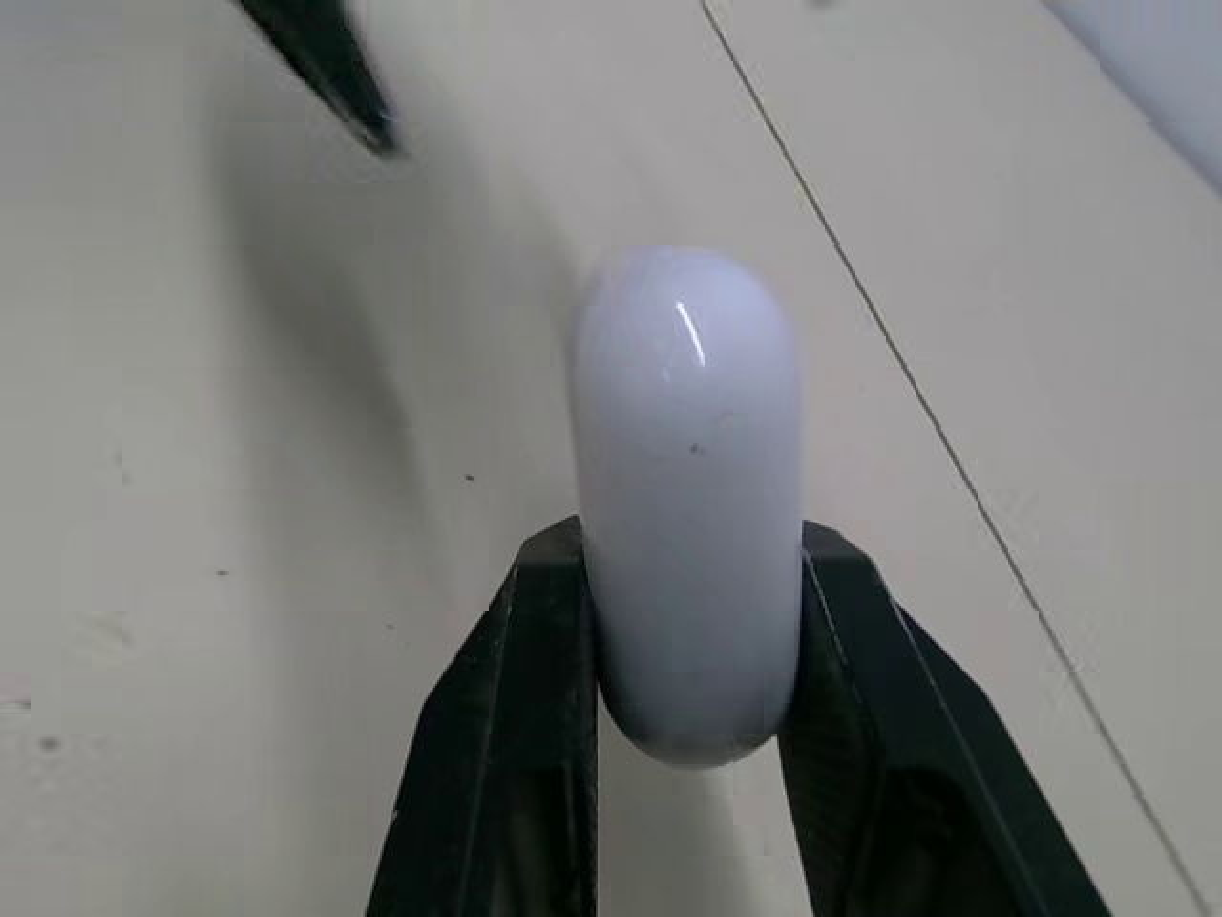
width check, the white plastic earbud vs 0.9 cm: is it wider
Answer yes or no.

Yes

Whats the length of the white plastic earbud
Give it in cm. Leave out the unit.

5.0

